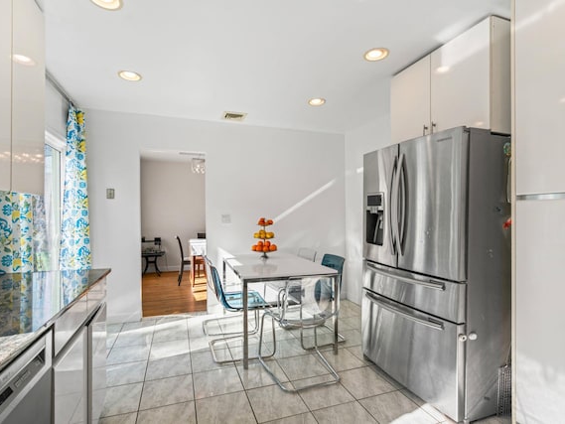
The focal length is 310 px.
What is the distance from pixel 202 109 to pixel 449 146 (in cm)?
261

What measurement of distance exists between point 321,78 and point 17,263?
2681mm

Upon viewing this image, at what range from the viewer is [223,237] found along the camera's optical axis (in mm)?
3937

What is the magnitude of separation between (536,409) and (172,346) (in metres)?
2.71

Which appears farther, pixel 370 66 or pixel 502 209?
pixel 370 66

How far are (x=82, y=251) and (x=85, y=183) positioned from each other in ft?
2.37

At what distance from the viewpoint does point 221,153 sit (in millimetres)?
3925

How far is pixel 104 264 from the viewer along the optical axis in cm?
348

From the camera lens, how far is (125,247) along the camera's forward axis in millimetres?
3553

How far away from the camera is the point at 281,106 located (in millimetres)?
3388

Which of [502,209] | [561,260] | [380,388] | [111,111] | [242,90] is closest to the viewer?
[561,260]

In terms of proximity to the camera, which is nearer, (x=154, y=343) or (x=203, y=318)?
(x=154, y=343)

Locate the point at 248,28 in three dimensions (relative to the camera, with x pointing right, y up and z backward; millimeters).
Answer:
(-214, 1161, -1941)

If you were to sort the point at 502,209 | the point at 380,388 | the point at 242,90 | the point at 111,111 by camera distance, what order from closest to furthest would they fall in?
the point at 502,209 < the point at 380,388 < the point at 242,90 < the point at 111,111

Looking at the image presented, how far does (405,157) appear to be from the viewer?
6.95 ft

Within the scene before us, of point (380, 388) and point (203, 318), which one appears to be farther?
point (203, 318)

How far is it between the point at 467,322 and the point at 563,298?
49 cm

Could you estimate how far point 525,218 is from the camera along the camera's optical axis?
1560mm

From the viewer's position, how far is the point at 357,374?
2398 mm

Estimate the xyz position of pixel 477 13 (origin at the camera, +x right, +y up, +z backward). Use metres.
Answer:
(1.14, 1.16, -1.81)

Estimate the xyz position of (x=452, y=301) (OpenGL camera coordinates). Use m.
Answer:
(0.99, -0.52, -1.80)

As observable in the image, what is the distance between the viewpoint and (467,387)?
5.83 feet

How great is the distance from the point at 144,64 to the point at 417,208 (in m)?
2.29
